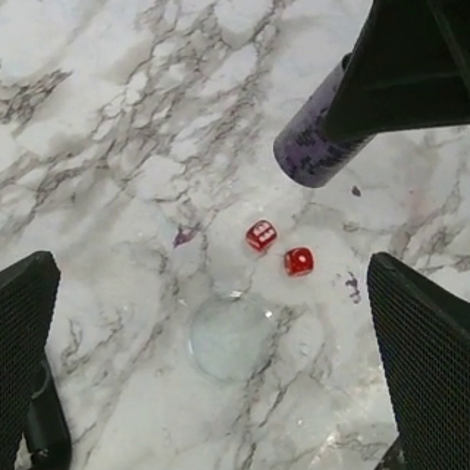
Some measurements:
How far am I from the red die at (298, 260), measured at the fingertips in inches?
11.1
